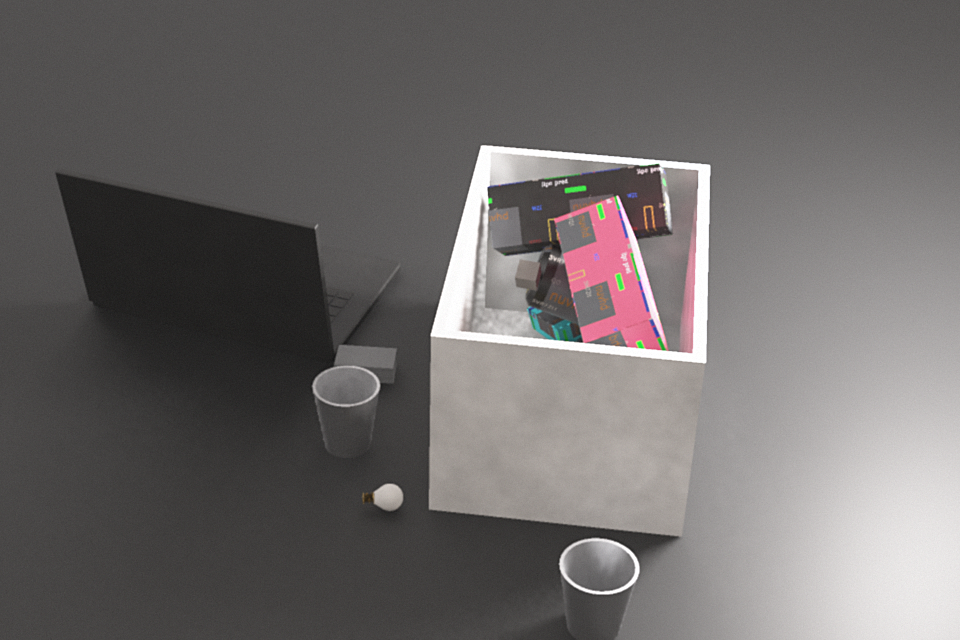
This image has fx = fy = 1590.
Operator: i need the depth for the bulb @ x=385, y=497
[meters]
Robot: 1.6
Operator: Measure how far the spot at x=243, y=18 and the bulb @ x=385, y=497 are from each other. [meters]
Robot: 1.2
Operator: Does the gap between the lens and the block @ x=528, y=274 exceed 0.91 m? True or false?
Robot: True
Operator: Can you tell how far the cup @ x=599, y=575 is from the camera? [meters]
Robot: 1.5
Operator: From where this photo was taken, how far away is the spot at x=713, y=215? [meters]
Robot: 2.1
